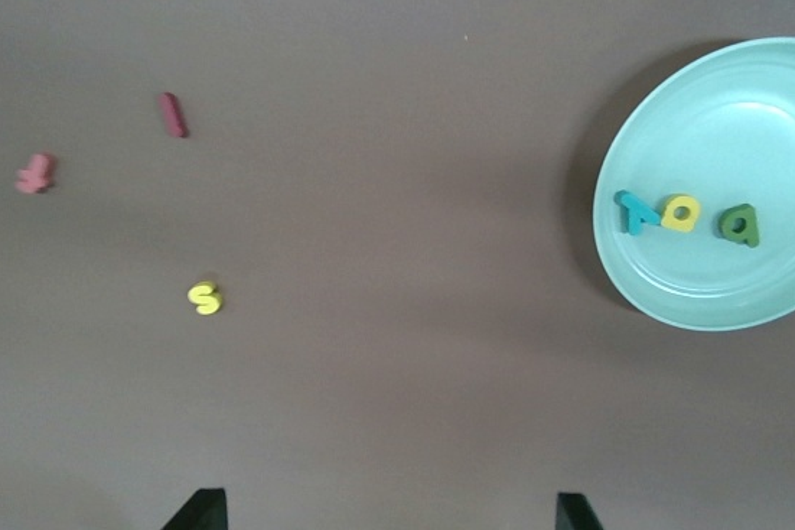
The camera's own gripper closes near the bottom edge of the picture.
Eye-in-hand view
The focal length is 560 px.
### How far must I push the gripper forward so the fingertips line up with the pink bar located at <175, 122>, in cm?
Roughly 23.3 centimeters.

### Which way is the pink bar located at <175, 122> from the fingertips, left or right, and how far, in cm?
Probably 16.2 centimeters left.

